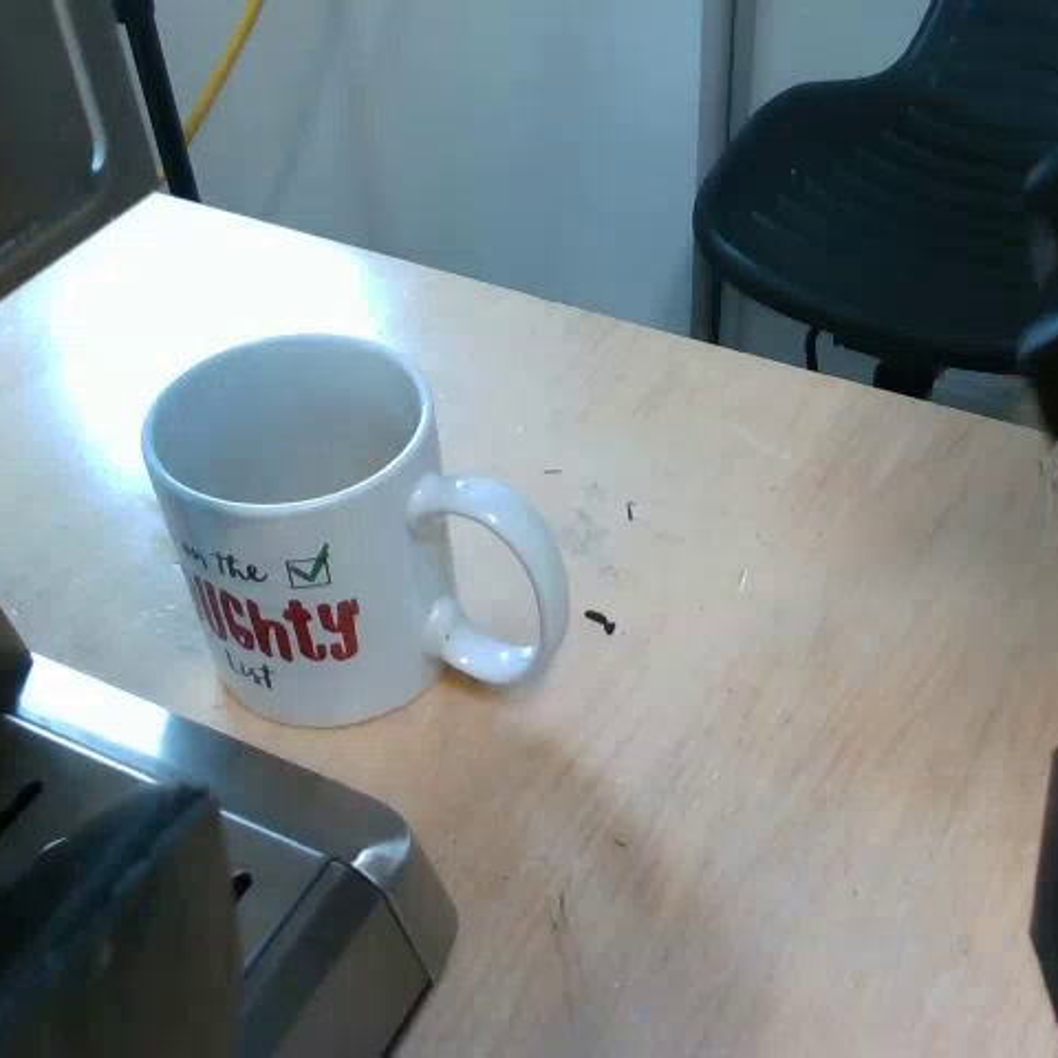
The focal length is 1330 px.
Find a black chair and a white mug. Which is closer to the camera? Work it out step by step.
Black chair: at (911, 177), depth ≈ 97.6 cm
White mug: at (305, 530), depth ≈ 35.3 cm
Depths: 35.3 < 97.6
Closer to the camera: white mug
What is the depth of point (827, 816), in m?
0.391
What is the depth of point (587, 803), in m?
0.394
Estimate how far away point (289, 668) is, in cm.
39.3
